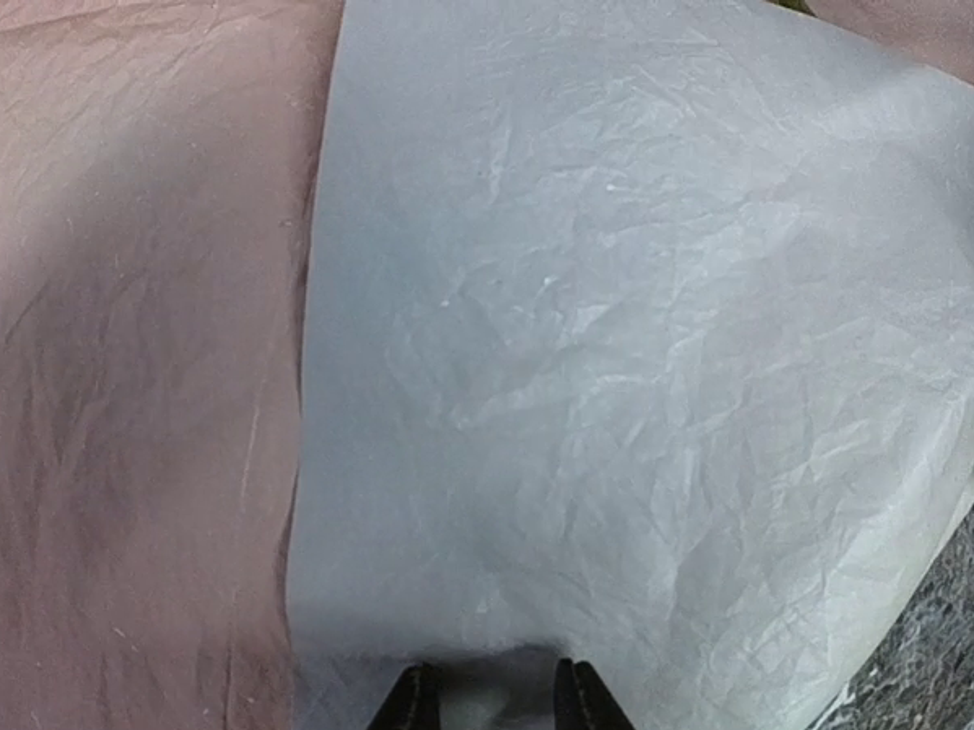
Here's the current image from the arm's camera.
Q1. The paper seen at 664,334 within 2 in of the fingers' ends? Return JSON.
A1. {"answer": false}

